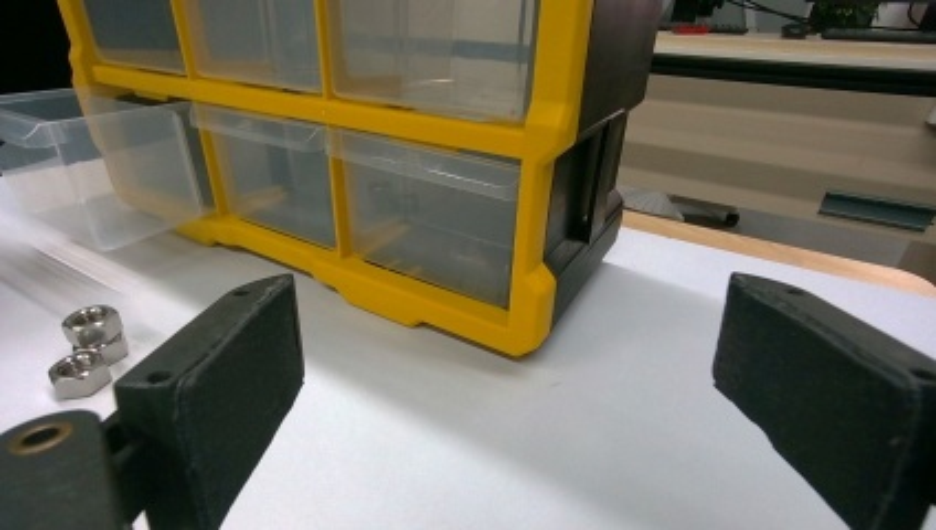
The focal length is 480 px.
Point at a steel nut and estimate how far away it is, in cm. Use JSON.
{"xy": [80, 374], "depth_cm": 22.0}
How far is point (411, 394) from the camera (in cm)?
23.1
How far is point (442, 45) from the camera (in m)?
0.211
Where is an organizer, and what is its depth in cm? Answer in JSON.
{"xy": [411, 122], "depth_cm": 22.7}
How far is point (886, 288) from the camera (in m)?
0.331
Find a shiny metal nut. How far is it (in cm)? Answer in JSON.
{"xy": [91, 325], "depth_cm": 23.5}
